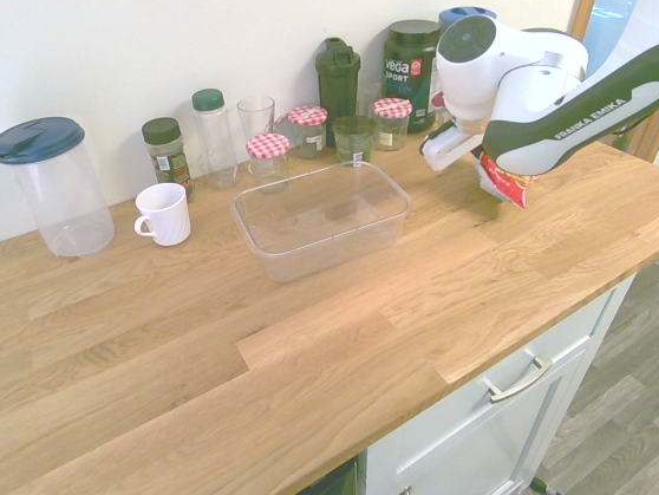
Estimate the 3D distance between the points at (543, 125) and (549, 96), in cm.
5.8
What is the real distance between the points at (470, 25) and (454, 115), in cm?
13.6
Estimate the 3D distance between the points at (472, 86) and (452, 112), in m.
0.08
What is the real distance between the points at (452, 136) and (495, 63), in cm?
16.9
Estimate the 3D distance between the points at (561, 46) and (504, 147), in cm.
13.4
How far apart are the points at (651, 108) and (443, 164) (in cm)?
34.8
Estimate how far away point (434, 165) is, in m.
0.75
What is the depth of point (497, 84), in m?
0.59
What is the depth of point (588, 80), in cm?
44.0
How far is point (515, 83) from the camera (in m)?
0.55
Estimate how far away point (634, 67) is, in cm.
39.2
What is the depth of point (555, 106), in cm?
47.8
